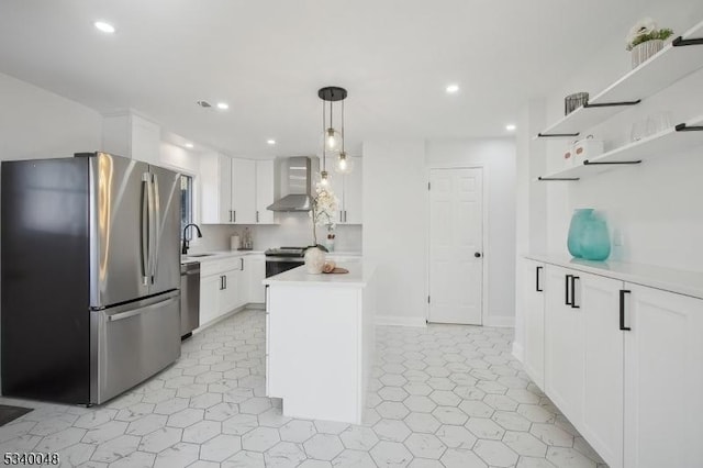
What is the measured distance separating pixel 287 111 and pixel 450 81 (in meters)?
1.58

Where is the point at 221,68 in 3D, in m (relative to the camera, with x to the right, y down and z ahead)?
(-0.96, -1.22, 2.35)

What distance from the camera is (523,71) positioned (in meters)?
2.41

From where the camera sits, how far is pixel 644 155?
5.49 ft

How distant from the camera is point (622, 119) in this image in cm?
196

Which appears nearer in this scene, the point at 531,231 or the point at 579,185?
the point at 579,185

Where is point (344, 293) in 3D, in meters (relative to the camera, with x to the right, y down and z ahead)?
(-0.05, 0.39, 2.06)

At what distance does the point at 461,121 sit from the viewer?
3512 millimetres

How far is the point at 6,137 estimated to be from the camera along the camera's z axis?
2.44 m

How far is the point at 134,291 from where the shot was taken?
2.50 m

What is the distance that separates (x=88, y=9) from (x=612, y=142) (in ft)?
10.4

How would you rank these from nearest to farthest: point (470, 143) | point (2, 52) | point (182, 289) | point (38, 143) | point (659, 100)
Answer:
point (659, 100)
point (2, 52)
point (38, 143)
point (182, 289)
point (470, 143)

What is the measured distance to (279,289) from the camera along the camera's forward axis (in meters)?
2.15

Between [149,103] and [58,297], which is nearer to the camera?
[58,297]

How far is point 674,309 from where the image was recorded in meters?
1.13

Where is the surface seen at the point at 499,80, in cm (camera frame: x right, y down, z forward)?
(118, -123, 255)

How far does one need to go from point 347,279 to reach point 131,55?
2.11 meters

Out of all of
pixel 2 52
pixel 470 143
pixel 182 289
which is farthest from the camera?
pixel 470 143

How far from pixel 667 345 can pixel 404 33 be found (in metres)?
1.97

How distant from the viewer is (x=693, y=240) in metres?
1.46

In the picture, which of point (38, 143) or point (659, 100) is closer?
point (659, 100)

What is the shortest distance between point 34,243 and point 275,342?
6.30 ft

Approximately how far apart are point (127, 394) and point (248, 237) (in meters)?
3.40
